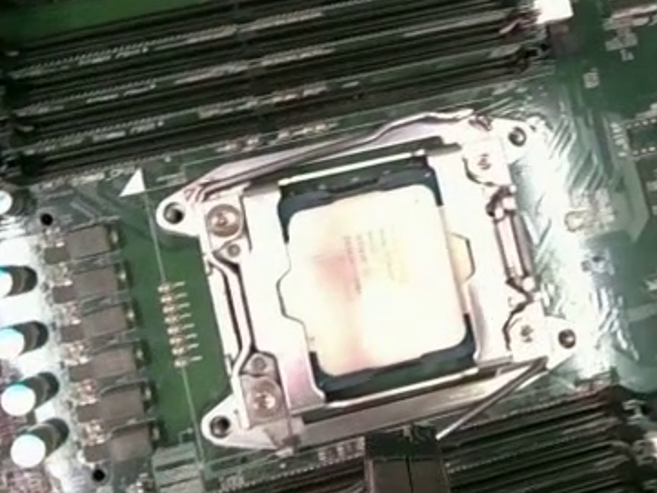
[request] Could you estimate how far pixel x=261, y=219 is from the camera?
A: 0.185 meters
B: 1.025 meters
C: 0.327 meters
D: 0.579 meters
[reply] A: 0.185 meters
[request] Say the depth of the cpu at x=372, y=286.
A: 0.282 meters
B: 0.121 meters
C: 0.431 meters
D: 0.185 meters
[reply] D: 0.185 meters
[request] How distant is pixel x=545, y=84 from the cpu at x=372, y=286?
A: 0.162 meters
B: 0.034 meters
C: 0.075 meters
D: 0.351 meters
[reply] C: 0.075 meters
